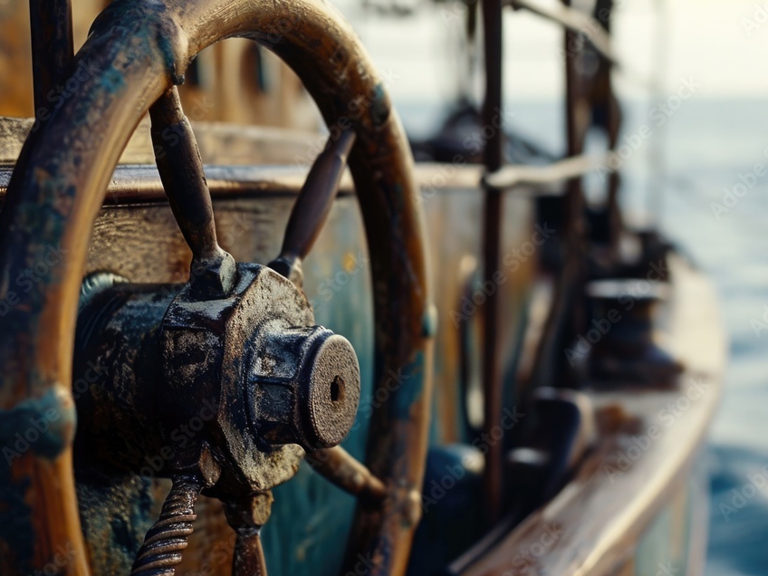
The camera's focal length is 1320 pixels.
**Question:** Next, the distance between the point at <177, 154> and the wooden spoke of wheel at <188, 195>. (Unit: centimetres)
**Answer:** approximately 3.2 centimetres

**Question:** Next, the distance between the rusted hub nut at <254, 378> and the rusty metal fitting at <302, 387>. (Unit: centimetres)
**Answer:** approximately 3.6 centimetres

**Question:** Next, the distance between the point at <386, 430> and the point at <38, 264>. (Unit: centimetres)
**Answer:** approximately 51.3 centimetres

